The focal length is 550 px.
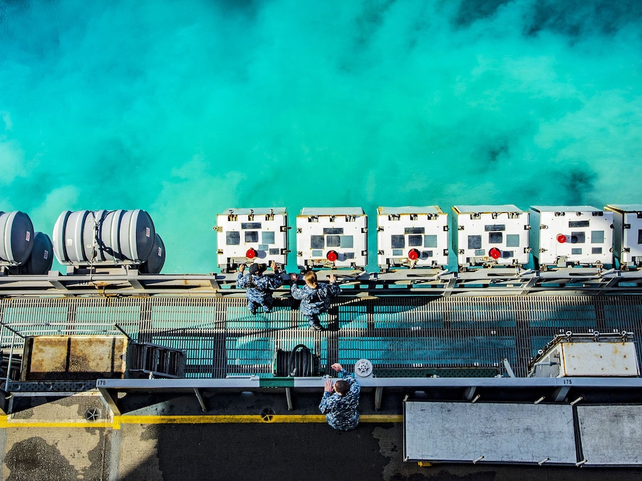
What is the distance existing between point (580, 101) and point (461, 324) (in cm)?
958

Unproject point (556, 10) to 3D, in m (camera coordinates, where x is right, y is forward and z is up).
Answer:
(7.33, 17.08, 7.17)

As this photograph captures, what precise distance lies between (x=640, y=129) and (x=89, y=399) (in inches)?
637

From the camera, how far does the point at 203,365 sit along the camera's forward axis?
1042 centimetres

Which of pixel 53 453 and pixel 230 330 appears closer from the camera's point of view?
pixel 53 453

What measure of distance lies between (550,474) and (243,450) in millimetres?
3992

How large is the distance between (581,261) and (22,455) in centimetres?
934

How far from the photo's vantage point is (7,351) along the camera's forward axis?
893 cm

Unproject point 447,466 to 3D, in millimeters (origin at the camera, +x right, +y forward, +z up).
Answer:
(1649, 7158, -2960)

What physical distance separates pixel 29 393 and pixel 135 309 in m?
3.26

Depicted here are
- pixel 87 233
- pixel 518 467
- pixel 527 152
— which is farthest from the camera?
pixel 527 152

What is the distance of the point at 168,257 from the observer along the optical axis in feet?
50.0

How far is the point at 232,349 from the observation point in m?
10.5

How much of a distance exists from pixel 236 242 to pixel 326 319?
2.35 meters

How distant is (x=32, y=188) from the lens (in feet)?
52.3

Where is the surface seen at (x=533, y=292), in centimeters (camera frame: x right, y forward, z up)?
(408, 1053, -101)

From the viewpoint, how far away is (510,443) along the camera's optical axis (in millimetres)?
6949

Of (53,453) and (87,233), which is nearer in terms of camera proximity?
(53,453)

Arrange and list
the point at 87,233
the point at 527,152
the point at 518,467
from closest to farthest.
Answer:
the point at 518,467 → the point at 87,233 → the point at 527,152

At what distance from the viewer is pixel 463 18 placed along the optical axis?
16996 millimetres

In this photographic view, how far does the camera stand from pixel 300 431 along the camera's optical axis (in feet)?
24.3

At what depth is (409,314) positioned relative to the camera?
34.9 ft

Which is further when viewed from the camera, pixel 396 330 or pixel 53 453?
pixel 396 330
